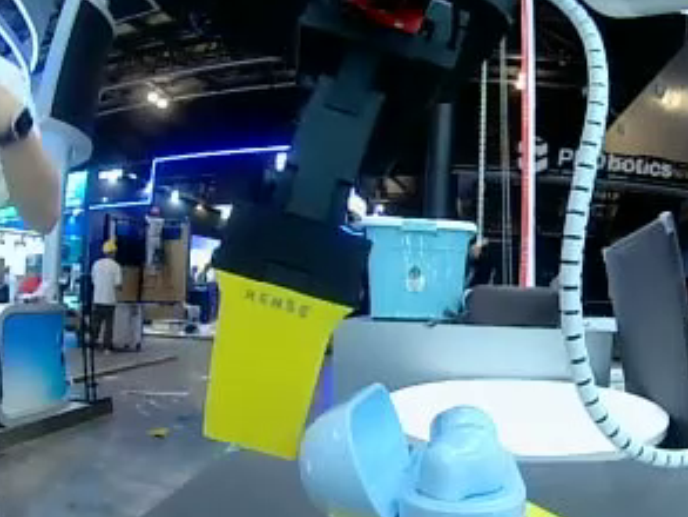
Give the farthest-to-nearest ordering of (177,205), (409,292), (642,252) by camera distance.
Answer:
(177,205), (409,292), (642,252)

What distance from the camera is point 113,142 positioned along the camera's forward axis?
7.09 metres

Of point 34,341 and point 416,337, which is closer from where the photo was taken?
point 416,337

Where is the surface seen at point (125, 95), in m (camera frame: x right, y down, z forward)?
(-3.352, -2.458, 6.636)

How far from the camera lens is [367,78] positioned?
10.4 cm

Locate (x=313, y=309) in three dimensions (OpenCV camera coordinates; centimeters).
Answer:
(-0.6, 0.9, 9.1)

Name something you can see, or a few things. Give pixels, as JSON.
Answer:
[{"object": "case", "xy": [454, 508]}]

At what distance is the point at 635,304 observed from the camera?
3.599ft

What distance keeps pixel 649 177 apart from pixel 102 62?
519.1 cm

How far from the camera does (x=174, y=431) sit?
2.90 m

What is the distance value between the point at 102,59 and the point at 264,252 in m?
4.09

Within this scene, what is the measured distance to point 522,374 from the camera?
1297mm

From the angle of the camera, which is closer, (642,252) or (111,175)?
(642,252)

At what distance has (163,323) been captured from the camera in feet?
21.43

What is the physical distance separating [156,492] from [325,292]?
2296mm

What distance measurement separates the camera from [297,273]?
0.300 ft

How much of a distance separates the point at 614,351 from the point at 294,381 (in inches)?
62.24

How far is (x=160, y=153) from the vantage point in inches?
274.38
